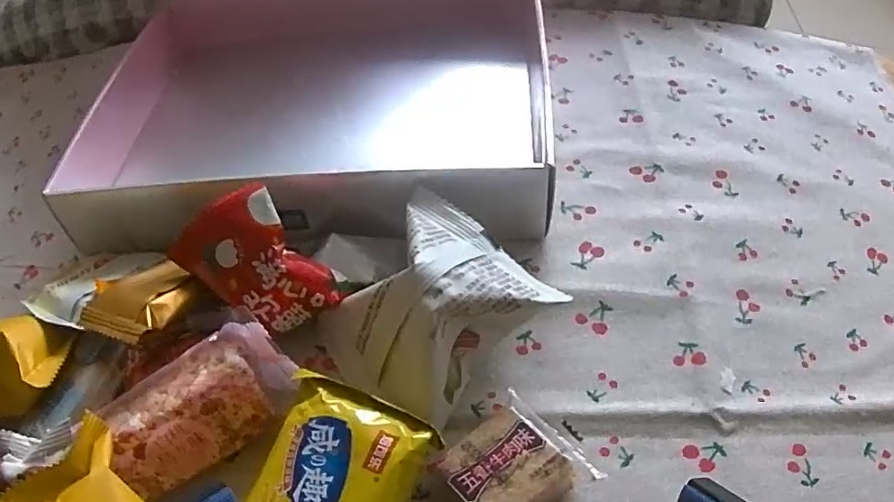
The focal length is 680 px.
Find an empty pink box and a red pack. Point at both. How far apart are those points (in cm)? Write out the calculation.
Empty pink box: at (348, 108), depth ≈ 37.7 cm
Red pack: at (253, 265), depth ≈ 24.9 cm
Offset in the image plane ≈ 10.5 cm
Depth offset = 37.7 - 24.9 = 12.8 cm
Distance = √(offset in the image plane² + depth offset²) = √(10.5² + 12.8²) = 16.6 cm
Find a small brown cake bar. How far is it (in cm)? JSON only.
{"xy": [507, 472], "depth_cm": 22.7}
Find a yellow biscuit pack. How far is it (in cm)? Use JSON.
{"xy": [327, 487], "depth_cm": 22.0}
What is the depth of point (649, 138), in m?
0.351
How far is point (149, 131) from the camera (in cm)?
38.4
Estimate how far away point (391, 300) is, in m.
0.246
